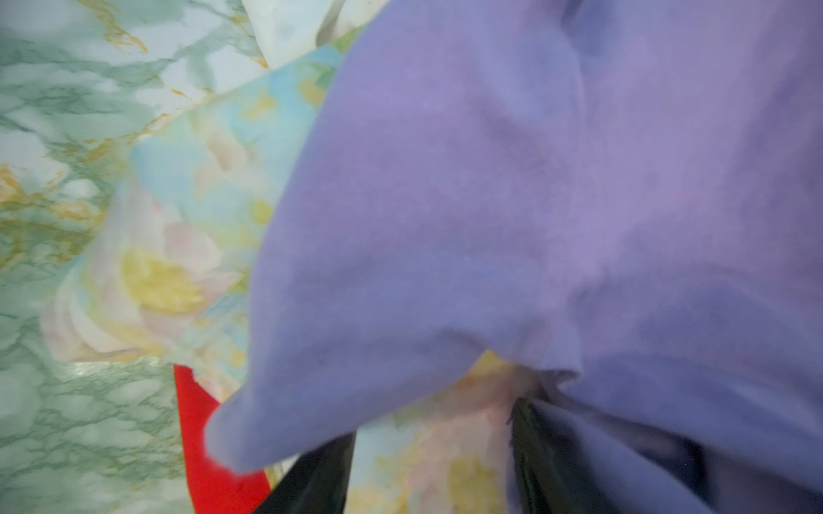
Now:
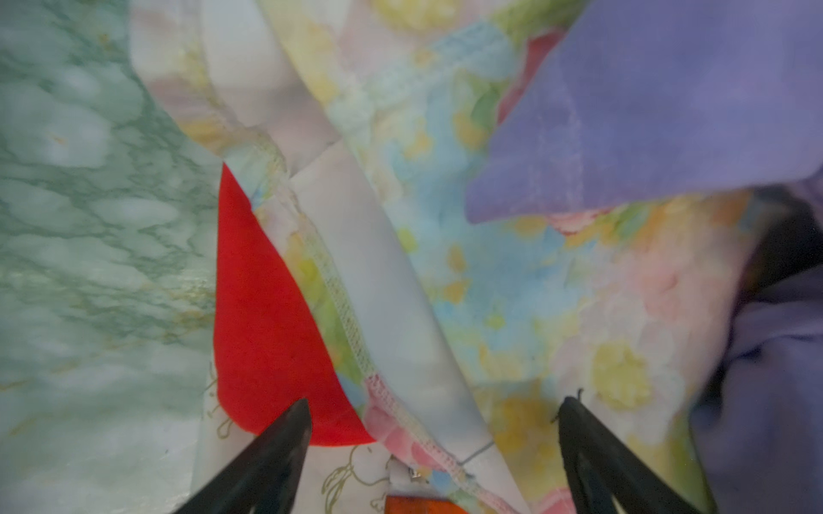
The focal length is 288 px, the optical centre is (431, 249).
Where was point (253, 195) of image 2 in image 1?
[194, 370]
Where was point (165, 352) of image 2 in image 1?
[172, 484]
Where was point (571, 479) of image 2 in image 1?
out of view
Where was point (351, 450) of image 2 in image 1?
out of view
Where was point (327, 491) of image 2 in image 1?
out of view
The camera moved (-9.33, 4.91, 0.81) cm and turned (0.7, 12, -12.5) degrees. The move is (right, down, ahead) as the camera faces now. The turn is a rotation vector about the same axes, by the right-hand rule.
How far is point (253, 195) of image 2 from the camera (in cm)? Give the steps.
Match in image 1: (194, 370)
Lens distortion: small
Without the rotation = (194, 370) rotated by (-0.7, -12, 12.5) degrees = (39, 329)
Parallax in x = 39 − 253 = -214 px
Pixels from centre = 39 − 431 = -392 px
Depth = (focal length × move right − pixels from centre × move ahead) / parallax = (288 × (-9.33) − (-392) × 0.81) / (-214) = (-2687.04 − (-317.52)) / (-214) = -2369.52 / (-214) = 11.1 cm
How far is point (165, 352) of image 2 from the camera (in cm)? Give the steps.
Match in image 1: (172, 484)
Lens distortion: small, but non-square pixels can throw off triangulation
Depth by eye ≈ 11.7 cm
